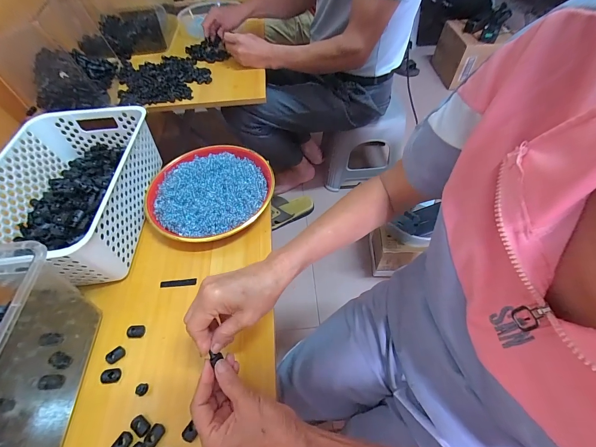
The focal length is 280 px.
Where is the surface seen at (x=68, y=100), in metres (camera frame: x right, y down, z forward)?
(-0.543, -0.290, 0.652)

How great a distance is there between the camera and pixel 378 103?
0.846 meters

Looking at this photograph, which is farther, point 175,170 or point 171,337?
point 175,170

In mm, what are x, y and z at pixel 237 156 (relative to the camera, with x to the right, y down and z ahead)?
(-118, -131, 537)

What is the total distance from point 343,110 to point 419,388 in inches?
28.57

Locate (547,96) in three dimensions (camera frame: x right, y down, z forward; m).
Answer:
(0.166, -0.085, 0.184)

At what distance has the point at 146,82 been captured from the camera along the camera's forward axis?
733mm

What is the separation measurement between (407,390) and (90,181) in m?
0.594

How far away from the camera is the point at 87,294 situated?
40.7cm

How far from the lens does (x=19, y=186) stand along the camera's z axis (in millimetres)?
449

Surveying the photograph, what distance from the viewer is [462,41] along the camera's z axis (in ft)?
4.889

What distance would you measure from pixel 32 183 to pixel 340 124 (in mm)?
778

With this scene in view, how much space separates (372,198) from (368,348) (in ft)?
0.816

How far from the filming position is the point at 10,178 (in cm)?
43.7

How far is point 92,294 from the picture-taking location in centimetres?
40.8

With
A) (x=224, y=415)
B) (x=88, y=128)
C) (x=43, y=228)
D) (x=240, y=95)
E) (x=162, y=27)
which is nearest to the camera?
(x=224, y=415)

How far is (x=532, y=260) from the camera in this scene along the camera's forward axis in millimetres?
186

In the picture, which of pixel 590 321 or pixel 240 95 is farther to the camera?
pixel 240 95

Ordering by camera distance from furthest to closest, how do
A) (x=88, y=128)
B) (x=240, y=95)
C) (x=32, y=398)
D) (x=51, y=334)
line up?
(x=240, y=95), (x=88, y=128), (x=51, y=334), (x=32, y=398)

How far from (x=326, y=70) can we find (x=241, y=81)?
233mm

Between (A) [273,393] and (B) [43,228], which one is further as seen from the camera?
(B) [43,228]

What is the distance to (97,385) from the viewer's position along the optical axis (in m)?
0.340

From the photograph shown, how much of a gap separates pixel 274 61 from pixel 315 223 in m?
0.592
